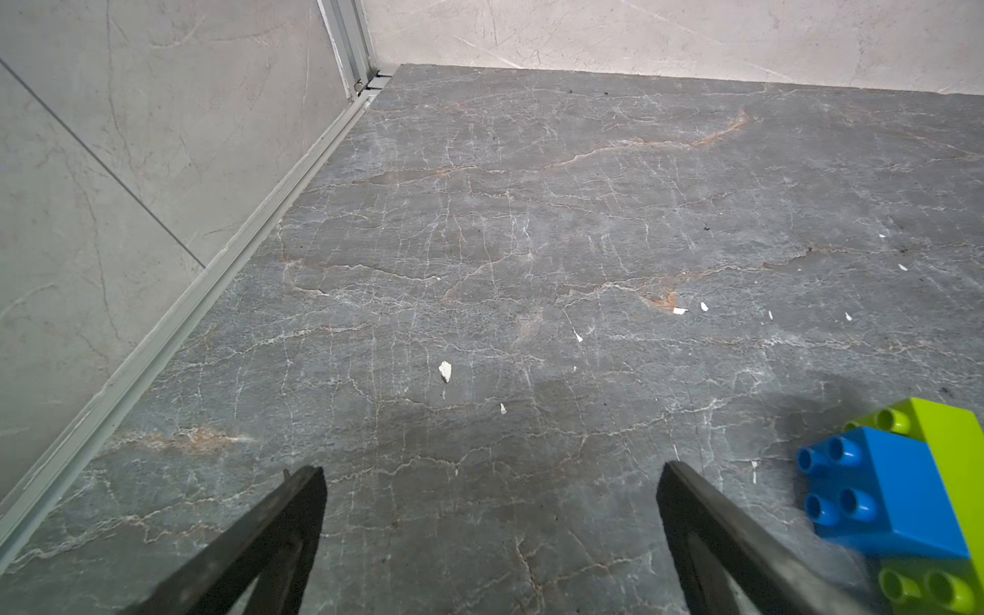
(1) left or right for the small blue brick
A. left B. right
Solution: B
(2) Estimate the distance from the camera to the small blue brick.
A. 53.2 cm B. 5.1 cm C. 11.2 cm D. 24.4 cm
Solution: C
